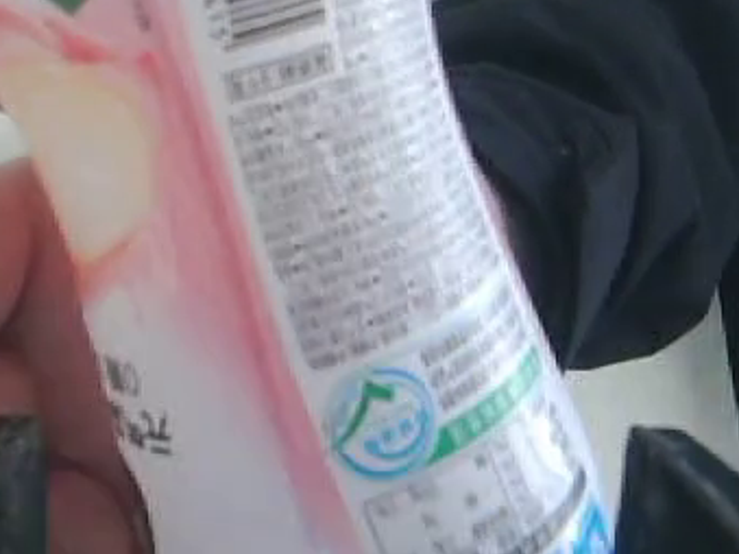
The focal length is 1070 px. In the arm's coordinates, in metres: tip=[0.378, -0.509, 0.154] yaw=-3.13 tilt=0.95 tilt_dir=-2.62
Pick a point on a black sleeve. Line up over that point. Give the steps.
Black sleeve: pixel (679, 11)
Spot straight below the gripper: (348, 499)
Gap right in the picture ≈ 0.277 m
Gap up in the picture ≈ 0.117 m
Picture right, in the arm's axes = (cos(yaw), sin(yaw)) = (cos(-3.13), sin(-3.13)) = (-1.000, -0.012)
Picture up, in the arm's axes = (-sin(yaw), cos(yaw)) = (0.012, -1.000)
Move = gap right · picture right + gap up · picture up = 0.277 · (-1.000, -0.012) + 0.117 · (0.012, -1.000) = (-0.276, -0.120) m
New position = tip + move = (0.378, -0.509) + (-0.276, -0.120) = (0.102, -0.629) m
Length of the move = √((-0.276)² + (-0.120)²) = 0.301 m
Already lined up (within 0.02 m)? 0.301 ≥ 0.02, so no
